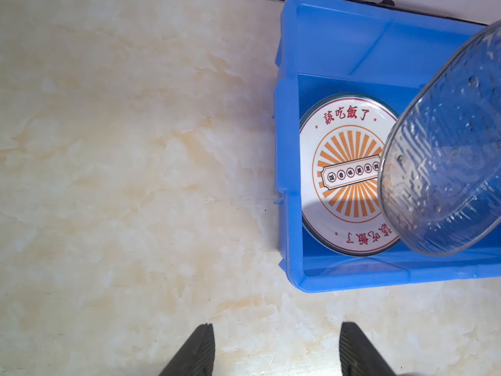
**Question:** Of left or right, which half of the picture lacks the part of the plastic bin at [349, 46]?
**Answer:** Left

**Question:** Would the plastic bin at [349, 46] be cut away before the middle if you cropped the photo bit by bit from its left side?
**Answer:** No

